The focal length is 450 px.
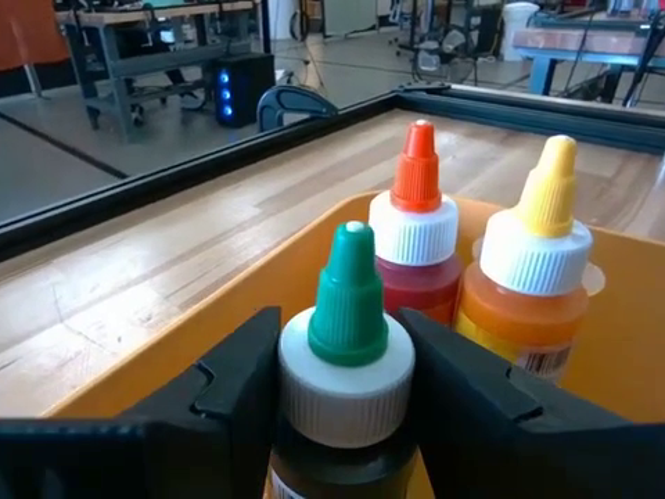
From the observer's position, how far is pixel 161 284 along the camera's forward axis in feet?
0.900

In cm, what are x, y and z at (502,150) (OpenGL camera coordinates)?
(18.0, 10.6, -49.1)

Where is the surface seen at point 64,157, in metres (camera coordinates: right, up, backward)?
(-1.769, 0.609, -2.838)

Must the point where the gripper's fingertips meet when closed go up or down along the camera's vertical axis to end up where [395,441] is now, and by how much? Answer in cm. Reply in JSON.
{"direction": "down", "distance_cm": 1.8}

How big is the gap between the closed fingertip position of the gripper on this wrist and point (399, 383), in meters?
0.029

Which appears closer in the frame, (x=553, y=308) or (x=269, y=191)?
(x=553, y=308)

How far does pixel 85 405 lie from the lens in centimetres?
9.3

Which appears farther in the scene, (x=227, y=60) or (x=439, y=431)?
(x=227, y=60)

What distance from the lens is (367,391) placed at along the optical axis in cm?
8.0

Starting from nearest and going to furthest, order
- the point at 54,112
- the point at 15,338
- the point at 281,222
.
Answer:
the point at 15,338
the point at 281,222
the point at 54,112

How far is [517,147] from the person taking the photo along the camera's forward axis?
49.5 centimetres

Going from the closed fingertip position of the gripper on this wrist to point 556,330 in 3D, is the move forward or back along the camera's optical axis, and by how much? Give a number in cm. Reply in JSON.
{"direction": "forward", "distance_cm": 1.8}

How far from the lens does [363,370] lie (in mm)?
83

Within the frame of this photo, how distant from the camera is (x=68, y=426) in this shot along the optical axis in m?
0.033

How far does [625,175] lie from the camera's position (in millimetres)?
426

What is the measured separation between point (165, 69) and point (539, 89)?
2.773 m

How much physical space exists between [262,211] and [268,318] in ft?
0.897

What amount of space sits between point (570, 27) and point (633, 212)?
1282mm

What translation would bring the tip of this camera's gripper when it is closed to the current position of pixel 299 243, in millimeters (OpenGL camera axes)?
(-15, 22, -49)

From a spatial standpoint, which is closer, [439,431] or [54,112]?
[439,431]

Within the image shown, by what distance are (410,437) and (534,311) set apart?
58 mm

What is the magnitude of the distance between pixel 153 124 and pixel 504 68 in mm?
3398

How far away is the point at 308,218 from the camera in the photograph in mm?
353

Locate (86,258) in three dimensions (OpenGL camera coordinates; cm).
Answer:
(-17.0, -0.6, -29.9)

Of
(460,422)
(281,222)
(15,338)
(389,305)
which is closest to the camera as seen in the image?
(460,422)

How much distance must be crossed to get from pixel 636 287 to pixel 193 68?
417.0 centimetres

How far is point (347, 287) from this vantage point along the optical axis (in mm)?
80
